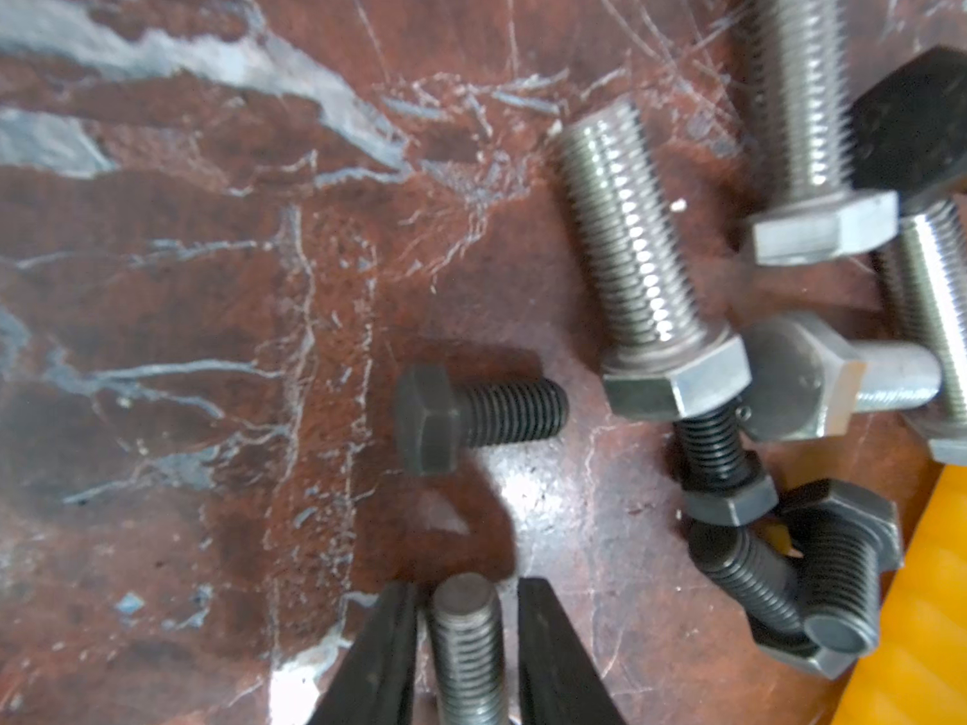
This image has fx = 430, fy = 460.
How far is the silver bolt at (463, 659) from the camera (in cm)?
9.2
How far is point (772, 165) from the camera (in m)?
0.08
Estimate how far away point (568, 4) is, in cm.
7.5
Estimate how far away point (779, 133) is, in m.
0.08
